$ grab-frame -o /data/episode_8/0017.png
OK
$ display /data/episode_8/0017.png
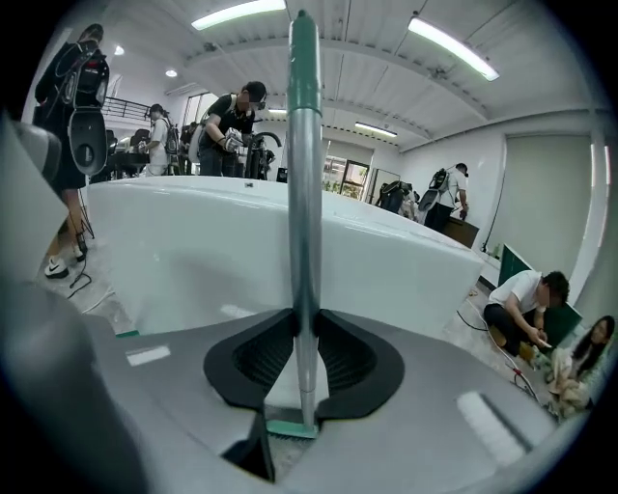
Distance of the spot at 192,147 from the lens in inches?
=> 39.7
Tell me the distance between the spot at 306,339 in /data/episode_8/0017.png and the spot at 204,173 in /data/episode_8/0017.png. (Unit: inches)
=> 61.8
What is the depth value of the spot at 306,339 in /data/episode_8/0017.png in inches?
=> 3.6
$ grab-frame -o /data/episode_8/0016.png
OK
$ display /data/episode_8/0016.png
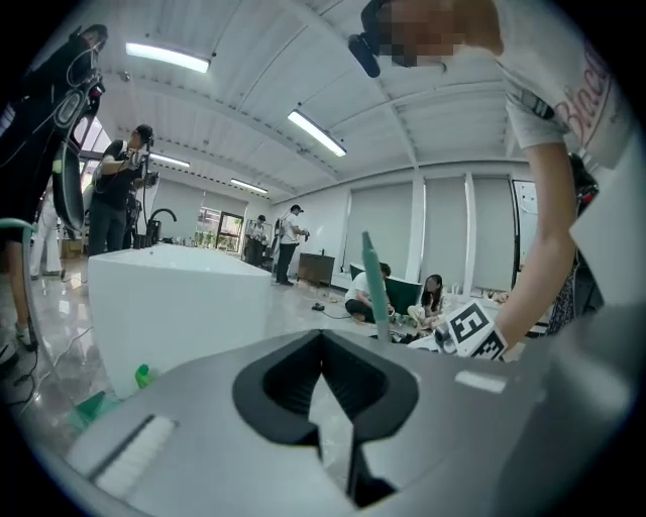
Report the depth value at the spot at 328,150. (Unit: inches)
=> 107.2
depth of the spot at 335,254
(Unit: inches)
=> 146.9
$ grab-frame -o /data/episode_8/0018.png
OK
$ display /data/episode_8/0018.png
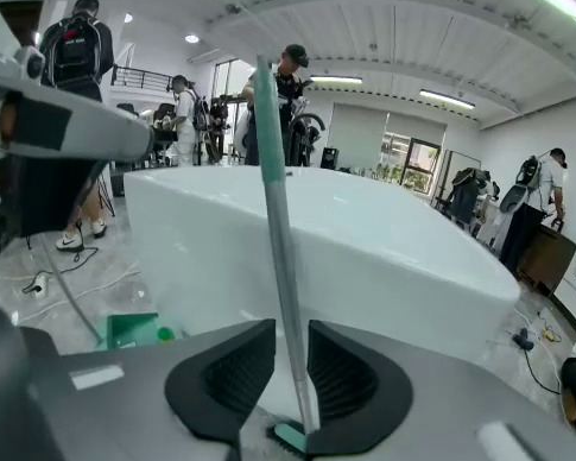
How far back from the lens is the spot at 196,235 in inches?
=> 9.5
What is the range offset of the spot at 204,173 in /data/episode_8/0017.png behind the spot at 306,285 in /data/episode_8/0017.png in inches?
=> 40.1
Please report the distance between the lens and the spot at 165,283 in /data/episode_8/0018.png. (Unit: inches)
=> 14.5
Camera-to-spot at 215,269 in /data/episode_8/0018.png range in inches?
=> 9.5
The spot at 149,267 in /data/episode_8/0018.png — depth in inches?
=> 15.6
